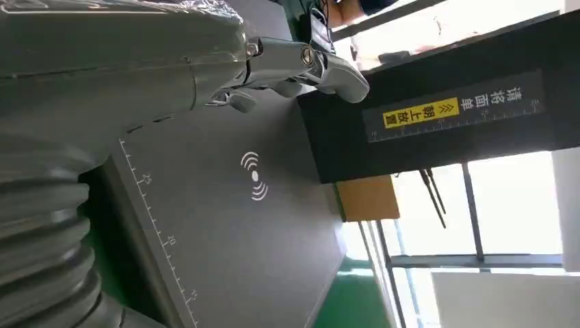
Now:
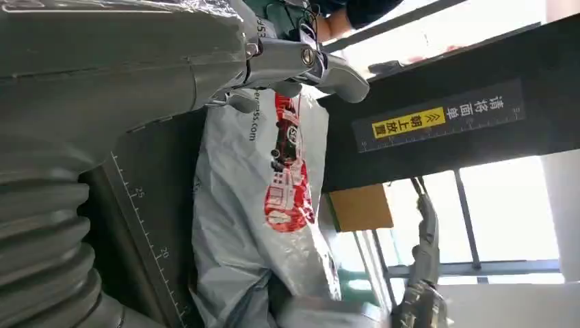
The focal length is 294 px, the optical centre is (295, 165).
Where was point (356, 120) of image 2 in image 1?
[367, 109]
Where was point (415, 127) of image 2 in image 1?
[427, 117]
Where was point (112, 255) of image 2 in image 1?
[120, 242]
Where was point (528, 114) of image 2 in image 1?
[547, 107]
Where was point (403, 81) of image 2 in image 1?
[414, 71]
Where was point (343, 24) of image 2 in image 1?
[354, 9]
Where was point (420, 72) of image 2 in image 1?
[431, 62]
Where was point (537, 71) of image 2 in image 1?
[560, 61]
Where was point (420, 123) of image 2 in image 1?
[433, 113]
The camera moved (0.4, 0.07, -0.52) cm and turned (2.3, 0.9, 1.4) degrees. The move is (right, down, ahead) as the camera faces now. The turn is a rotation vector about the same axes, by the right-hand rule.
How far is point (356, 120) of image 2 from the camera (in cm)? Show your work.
Same point in image 1: (367, 109)
Lens distortion: small
With the camera's turn undone = (367, 109) rotated by (-2.3, -0.9, -1.4) degrees = (360, 120)
Shift in x = 360 - 356 = 4 px, too small to triangulate
Estimated depth: about 37.9 cm
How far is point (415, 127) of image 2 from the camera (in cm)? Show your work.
Same point in image 1: (427, 117)
Lens distortion: small
With the camera's turn undone = (427, 117) rotated by (-2.3, -0.9, -1.4) degrees = (420, 126)
Shift in x = 420 - 415 = 5 px, too small to triangulate
Estimated depth: about 35.6 cm
